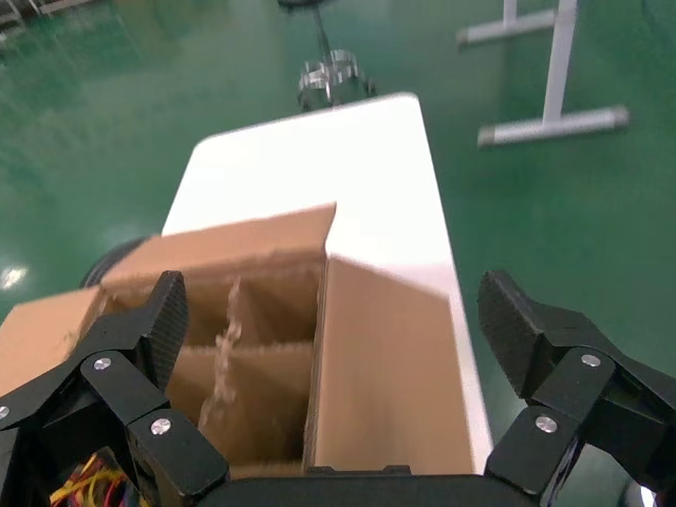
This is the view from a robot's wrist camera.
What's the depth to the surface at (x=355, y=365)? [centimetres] around 35.2 centimetres
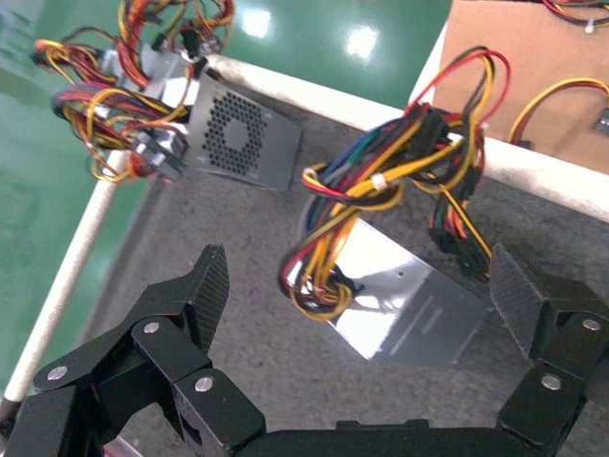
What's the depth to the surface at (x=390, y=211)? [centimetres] around 42.3 centimetres
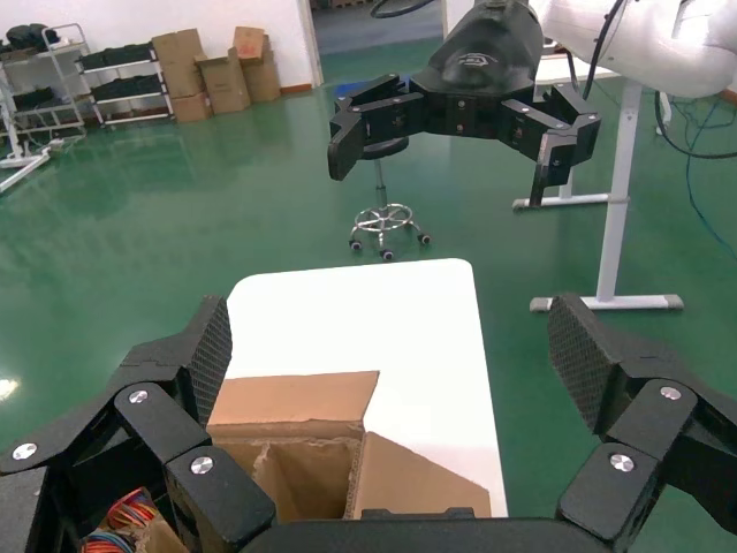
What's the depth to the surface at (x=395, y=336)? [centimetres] around 91.8 centimetres
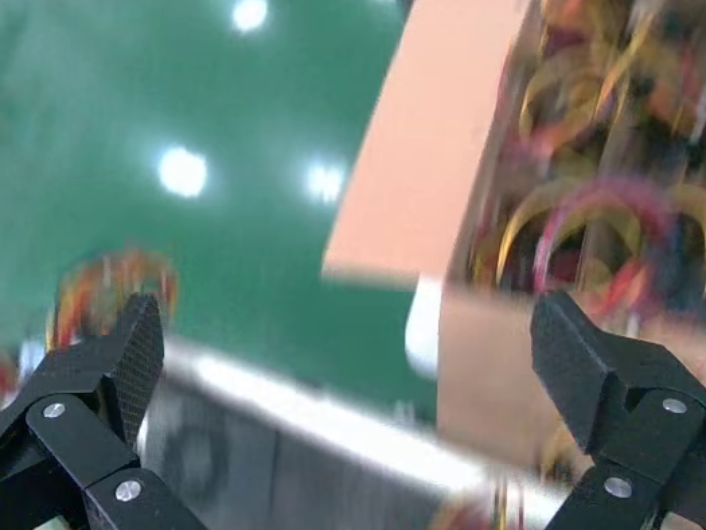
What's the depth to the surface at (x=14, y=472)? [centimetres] around 9.3 centimetres
